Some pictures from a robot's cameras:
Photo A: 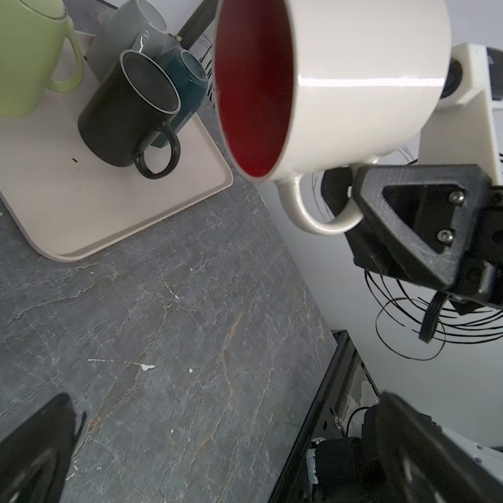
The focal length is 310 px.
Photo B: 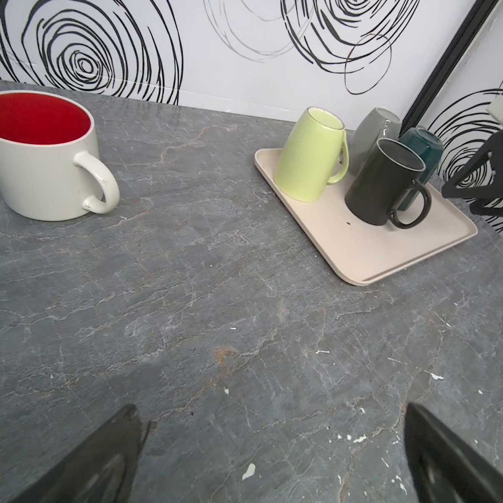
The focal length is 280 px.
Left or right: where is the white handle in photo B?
left

